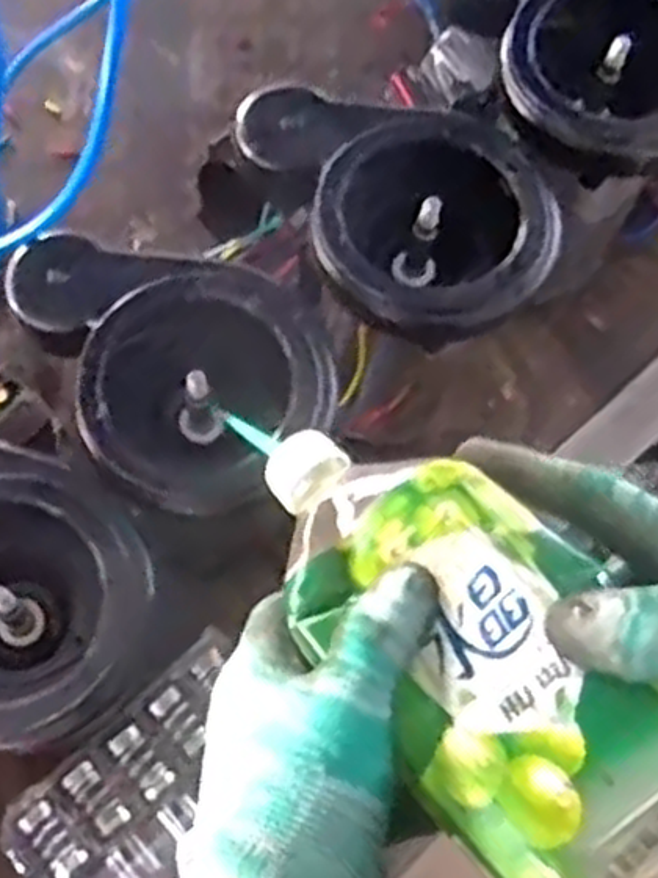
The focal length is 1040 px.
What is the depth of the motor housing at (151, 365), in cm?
50.2
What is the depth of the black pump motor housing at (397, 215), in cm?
54.2
